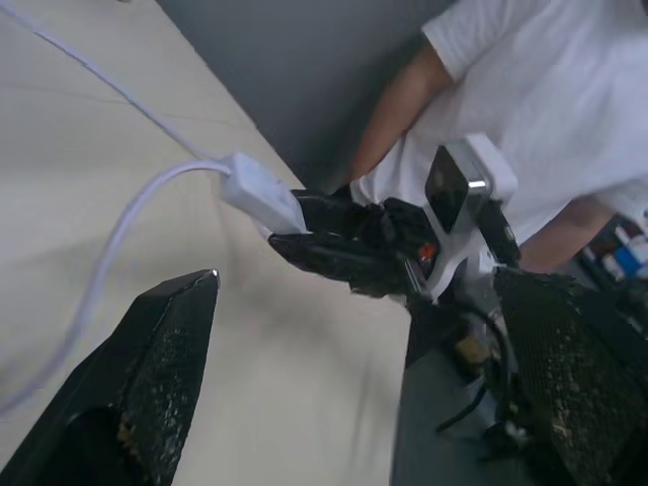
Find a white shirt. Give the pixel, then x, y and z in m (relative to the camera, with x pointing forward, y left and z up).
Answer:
[548,91], at (0.615, -0.350, 0.240)

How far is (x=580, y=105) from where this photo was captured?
60.5cm

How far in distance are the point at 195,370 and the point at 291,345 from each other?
24.2cm

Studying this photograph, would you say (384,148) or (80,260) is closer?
(80,260)

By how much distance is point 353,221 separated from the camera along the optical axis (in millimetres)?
257

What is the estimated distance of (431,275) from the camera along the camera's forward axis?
24.0 cm

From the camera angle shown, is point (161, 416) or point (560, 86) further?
point (560, 86)

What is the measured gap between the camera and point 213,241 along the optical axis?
33.3cm

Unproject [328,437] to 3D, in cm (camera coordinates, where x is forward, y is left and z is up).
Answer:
(28.4, -0.3, -13.9)

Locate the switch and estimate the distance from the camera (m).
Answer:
[261,192], 0.183 m

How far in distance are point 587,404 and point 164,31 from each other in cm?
76.2

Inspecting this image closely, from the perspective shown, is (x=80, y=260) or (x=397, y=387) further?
(x=397, y=387)

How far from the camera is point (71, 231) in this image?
0.229m

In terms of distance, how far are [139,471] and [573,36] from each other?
2.469 feet

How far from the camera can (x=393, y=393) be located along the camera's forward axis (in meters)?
0.409

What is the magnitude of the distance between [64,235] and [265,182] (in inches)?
4.96

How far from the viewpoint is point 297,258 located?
208 millimetres

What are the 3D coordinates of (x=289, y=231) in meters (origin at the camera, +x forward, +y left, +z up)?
(0.202, 0.018, 0.007)

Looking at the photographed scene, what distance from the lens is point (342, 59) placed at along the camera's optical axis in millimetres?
857
